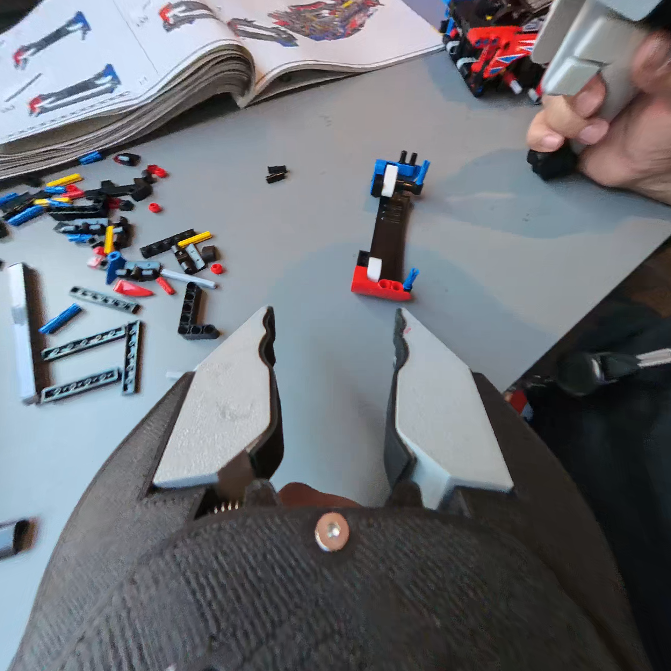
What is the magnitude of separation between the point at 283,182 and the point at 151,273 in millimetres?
130

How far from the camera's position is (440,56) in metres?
0.324

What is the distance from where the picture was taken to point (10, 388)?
0.167 m

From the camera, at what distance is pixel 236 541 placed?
1.91 inches

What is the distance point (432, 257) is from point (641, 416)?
16.1 cm

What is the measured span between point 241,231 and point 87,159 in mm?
151

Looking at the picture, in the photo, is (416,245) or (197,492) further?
(416,245)

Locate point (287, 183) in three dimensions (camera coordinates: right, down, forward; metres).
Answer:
(-0.041, -0.129, 0.240)

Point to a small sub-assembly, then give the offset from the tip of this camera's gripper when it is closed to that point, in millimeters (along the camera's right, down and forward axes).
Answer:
[390,225], offset (44, -72, 70)

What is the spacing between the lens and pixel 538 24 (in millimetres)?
248

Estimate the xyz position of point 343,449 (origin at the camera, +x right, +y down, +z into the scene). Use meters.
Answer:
(0.004, 0.065, 0.162)

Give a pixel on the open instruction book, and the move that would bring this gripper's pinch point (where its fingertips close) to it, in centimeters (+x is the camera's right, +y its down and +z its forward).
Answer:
[181,54], offset (-12.6, -21.7, 8.0)

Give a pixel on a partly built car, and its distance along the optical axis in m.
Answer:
(490, 47), 0.257 m

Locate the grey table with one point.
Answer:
[490, 254]

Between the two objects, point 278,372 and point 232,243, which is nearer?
point 278,372

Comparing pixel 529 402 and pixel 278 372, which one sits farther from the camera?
pixel 529 402

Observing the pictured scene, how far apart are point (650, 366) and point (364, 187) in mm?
234

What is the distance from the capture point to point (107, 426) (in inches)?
6.35

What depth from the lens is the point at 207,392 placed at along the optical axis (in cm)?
8.3

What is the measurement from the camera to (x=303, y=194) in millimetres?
236

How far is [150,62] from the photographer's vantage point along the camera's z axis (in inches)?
9.41
